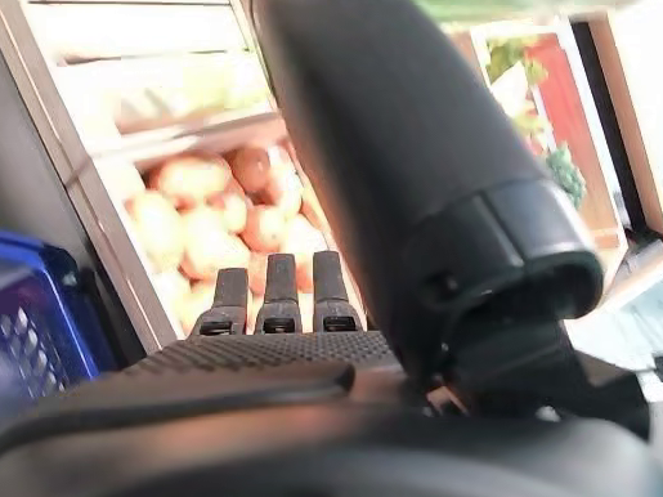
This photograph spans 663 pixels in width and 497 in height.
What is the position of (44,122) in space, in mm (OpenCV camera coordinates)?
(-267, -117, 349)

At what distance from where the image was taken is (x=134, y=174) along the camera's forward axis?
0.350 meters

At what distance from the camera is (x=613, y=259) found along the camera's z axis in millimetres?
707

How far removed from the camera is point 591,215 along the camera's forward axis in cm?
76.2

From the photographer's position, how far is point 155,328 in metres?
0.372

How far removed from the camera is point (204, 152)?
1.373ft

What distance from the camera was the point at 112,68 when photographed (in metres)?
0.450

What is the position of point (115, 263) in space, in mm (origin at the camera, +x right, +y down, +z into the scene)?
(-205, 14, 367)

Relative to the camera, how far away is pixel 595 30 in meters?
0.733

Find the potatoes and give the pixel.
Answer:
[225,206]

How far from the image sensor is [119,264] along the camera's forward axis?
36.4cm

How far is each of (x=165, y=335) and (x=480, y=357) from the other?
0.361 m
